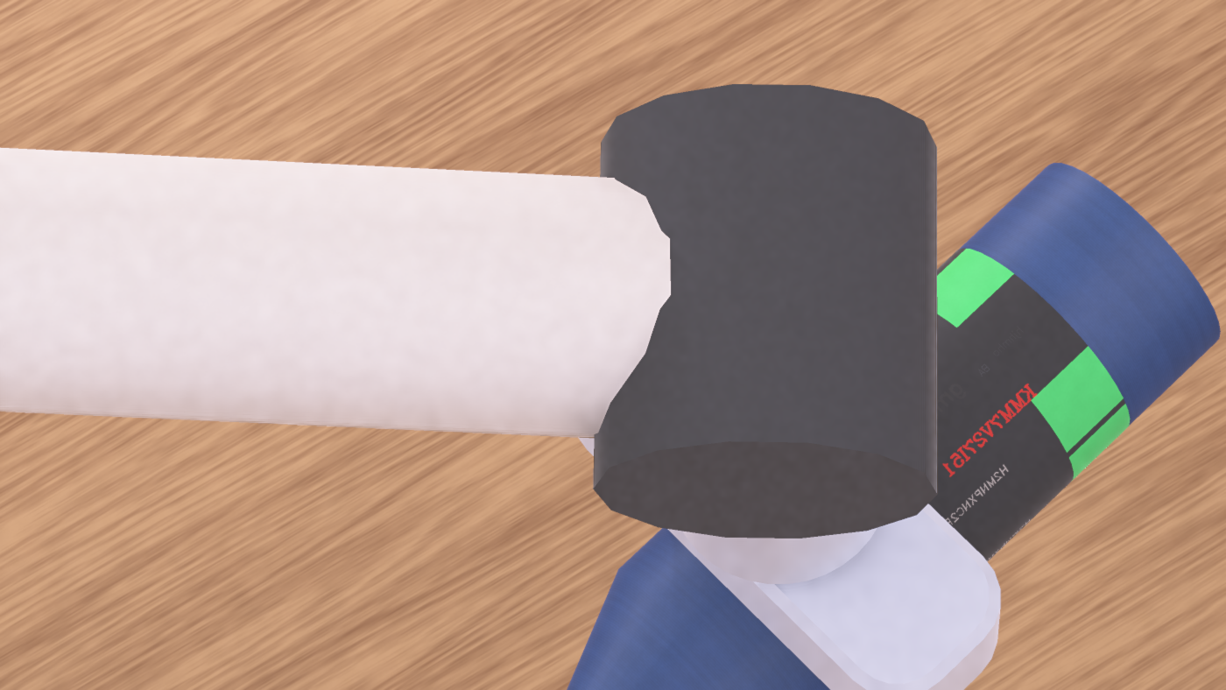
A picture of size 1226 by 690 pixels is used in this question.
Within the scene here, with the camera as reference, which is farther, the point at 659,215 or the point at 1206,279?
the point at 1206,279

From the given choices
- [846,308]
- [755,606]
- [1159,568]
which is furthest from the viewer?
[1159,568]

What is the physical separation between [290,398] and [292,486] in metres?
0.629

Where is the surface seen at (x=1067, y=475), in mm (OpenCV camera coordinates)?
(139, 40, 1443)

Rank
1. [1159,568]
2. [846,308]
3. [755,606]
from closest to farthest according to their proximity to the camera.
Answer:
1. [846,308]
2. [755,606]
3. [1159,568]

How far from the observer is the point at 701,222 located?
1.170m

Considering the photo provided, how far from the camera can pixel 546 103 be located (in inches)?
72.84

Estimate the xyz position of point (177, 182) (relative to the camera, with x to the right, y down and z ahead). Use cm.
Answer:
(-10.8, -4.0, 117.2)

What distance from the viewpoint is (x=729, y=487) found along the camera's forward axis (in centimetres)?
118.5

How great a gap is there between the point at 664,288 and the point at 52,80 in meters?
0.730

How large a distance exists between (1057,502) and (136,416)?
67.4 cm

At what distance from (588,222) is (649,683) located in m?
0.267

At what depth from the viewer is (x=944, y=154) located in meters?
1.843

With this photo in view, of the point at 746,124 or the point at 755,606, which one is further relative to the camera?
the point at 755,606

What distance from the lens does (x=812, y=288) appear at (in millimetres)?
1161

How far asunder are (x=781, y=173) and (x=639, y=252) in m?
0.040

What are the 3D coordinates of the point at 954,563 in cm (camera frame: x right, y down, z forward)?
(9.6, 6.2, 133.0)

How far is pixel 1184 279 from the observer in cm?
143.5

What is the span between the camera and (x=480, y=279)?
1165 millimetres

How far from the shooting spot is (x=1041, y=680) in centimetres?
177.6

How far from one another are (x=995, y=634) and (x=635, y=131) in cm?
22.9

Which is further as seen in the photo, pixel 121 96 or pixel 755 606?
pixel 121 96

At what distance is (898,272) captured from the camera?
3.862ft
